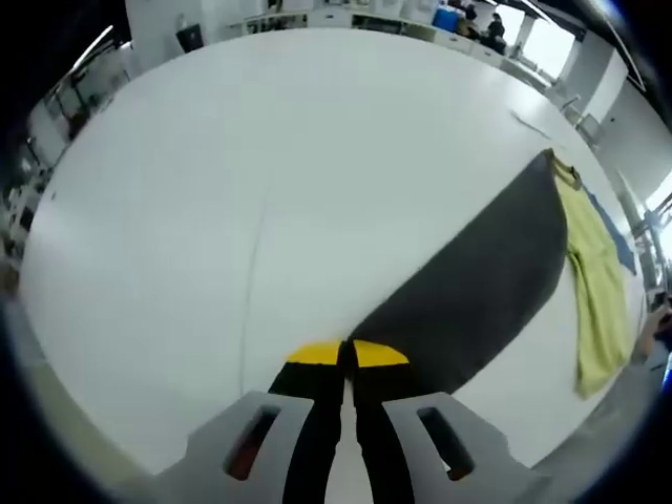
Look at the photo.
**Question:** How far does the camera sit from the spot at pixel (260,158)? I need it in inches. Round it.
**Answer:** 8in.

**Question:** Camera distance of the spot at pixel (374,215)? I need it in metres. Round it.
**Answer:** 0.18m.

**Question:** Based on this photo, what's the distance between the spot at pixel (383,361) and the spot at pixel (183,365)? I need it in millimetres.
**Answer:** 144mm.

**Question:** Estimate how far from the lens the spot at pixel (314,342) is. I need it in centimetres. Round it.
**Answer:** 13cm.

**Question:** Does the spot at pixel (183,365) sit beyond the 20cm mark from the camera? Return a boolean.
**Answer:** False

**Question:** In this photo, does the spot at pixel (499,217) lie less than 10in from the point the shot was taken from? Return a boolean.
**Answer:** True

